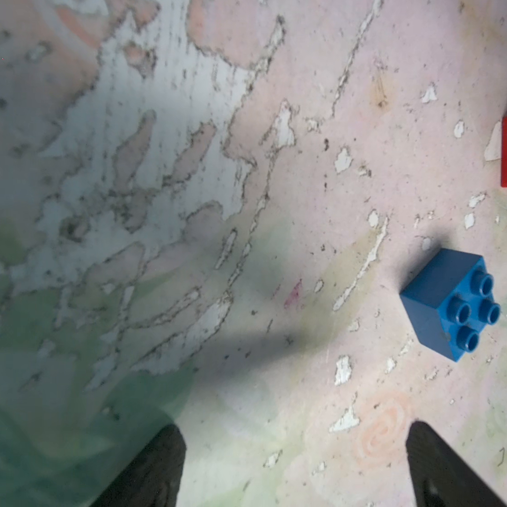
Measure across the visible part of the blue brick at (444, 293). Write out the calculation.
Physical size ≈ 3.6 cm
Opposite edges: (420, 271), (482, 329)
Size in pixels = √((482 - 420)² + (329 - 271)²) = 85 px
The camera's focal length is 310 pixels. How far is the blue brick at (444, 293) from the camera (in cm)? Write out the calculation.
Depth = focal length × physical size / size in pixels = 310 × 3.6 / 85 = 13.1 cm
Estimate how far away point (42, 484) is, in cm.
8.0
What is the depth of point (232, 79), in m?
0.084
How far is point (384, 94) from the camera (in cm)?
10.9
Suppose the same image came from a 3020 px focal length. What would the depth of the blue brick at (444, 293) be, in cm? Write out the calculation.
Depth = focal length × physical size / size in pixels = 3020 × 3.6 / 85 = 127.9 cm
